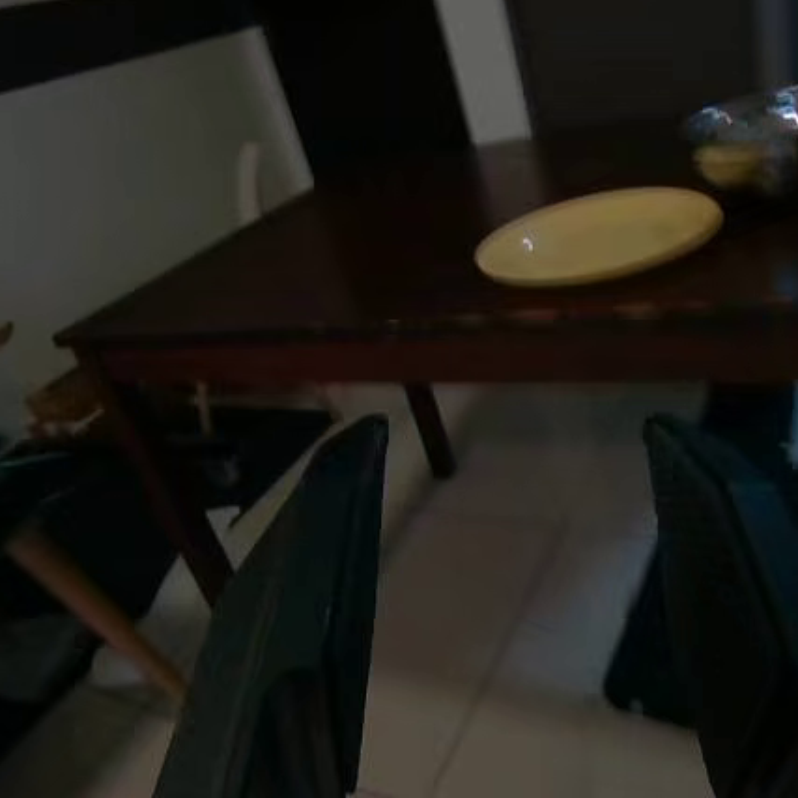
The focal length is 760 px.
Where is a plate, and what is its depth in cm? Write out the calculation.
Location: (597, 234)
Edges: (481, 269), (717, 206)
Span in the image = √((717 - 481)² + (269 - 206)²) = 244 px
Physical span ≈ 19.6 cm
Depth = focal length × physical span / span in the image = 760 × 19.6 / 244 = 61.0 cm
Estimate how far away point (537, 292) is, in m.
0.60
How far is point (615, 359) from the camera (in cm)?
55.9
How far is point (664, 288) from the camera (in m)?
0.54
